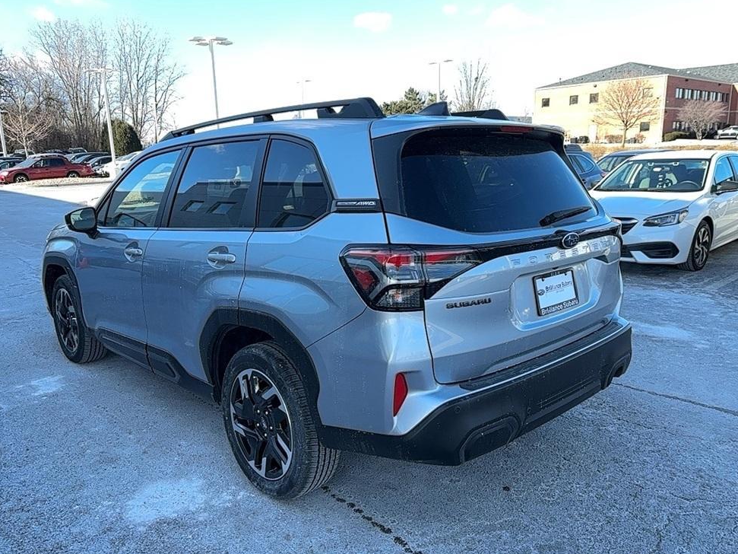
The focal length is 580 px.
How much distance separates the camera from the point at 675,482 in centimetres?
297

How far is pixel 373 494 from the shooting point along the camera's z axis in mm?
2921

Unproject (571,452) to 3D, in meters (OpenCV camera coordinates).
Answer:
(1.14, 0.99, 3.28)

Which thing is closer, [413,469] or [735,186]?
[413,469]

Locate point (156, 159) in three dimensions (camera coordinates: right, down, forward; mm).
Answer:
(-1381, -765, 3766)

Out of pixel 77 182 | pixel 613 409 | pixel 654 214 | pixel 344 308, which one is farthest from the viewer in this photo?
pixel 77 182

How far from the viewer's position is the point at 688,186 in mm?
8157

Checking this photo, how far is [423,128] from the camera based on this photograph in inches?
97.2

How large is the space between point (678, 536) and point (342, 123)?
237cm

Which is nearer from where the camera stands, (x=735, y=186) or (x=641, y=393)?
(x=641, y=393)

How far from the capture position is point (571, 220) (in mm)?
2860

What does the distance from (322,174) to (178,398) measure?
2321mm

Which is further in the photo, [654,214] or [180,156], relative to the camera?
[654,214]

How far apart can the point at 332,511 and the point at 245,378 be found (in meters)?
0.77

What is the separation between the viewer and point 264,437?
2879 mm

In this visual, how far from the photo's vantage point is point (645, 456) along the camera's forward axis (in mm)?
3226

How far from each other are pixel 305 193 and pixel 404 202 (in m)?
0.55

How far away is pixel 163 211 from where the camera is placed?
3.50 metres

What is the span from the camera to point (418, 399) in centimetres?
226

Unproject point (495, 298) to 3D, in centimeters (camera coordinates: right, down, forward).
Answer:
(52, 9, 238)

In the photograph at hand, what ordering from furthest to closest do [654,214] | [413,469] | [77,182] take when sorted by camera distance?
1. [77,182]
2. [654,214]
3. [413,469]

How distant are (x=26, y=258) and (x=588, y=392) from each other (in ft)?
32.6

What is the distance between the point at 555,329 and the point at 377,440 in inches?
38.3
